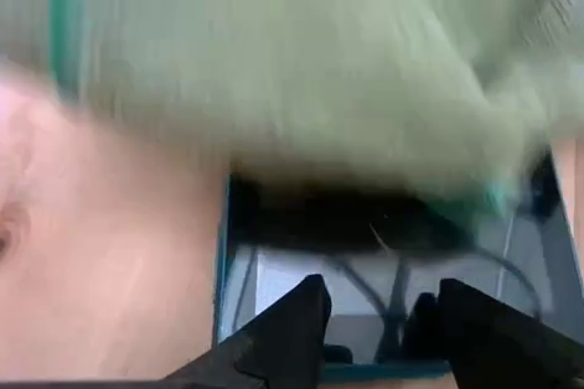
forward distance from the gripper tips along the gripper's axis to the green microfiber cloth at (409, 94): 0.5 in.
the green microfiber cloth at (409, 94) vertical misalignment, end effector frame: 2.1 in up.
